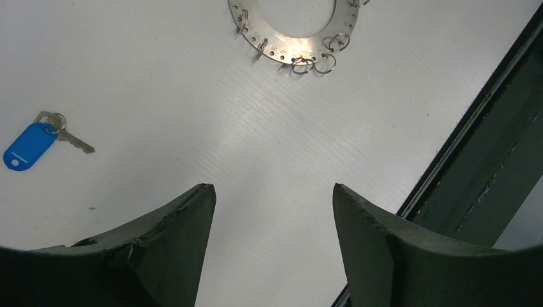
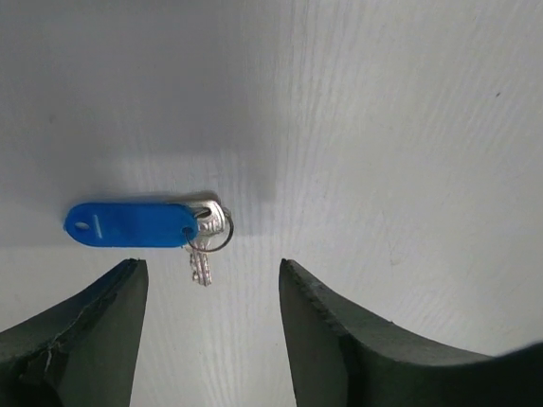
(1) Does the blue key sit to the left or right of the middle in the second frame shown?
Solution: left
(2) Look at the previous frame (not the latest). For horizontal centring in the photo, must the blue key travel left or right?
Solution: right
